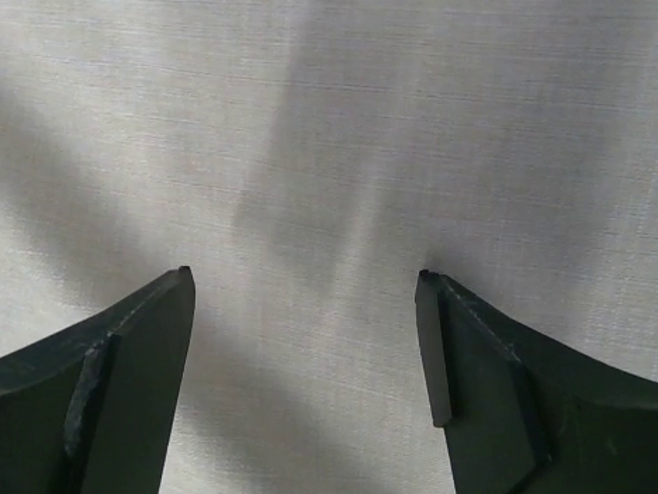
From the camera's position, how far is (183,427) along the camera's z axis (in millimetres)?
212

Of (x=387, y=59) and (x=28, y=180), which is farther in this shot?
(x=28, y=180)

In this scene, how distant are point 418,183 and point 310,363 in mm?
71

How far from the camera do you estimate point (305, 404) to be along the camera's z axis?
0.614 feet

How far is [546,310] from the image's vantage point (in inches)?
5.81

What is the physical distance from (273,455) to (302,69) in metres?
0.14

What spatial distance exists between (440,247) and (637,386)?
0.08 m

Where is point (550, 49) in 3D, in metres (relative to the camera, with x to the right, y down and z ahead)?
(0.051, -0.045, 0.124)

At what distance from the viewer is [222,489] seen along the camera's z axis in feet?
0.71

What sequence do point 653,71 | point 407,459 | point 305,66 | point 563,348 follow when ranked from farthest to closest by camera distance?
1. point 407,459
2. point 305,66
3. point 653,71
4. point 563,348

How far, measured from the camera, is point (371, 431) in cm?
18.2

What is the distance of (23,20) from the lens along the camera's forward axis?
170 mm

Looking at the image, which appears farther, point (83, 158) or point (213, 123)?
point (83, 158)

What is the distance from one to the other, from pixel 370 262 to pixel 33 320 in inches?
5.77

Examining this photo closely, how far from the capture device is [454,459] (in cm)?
12.2

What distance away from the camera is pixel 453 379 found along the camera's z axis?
0.12 meters

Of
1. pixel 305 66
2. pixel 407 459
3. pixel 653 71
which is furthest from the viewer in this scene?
pixel 407 459

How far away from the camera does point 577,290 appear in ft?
0.47

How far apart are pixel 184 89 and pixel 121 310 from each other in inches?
3.05

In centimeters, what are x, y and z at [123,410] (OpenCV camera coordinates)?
(-3.7, 2.9, 9.9)

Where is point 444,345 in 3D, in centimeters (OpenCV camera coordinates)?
(2.7, 2.2, 12.8)

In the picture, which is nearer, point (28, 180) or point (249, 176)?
point (249, 176)
